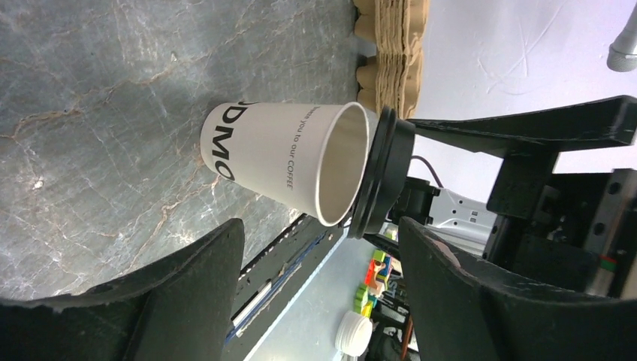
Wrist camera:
| point (x=161, y=299) or the paper cup at (x=263, y=162) farther away | the paper cup at (x=263, y=162) |
| point (x=518, y=214) or point (x=469, y=207) farther away | point (x=469, y=207) |
| point (x=160, y=23) or point (x=361, y=73) farther away | point (x=361, y=73) |
| point (x=306, y=86) or point (x=138, y=266) farther away | point (x=306, y=86) |
| direct distance point (x=160, y=23)–the paper cup at (x=263, y=162) | 10.6 centimeters |
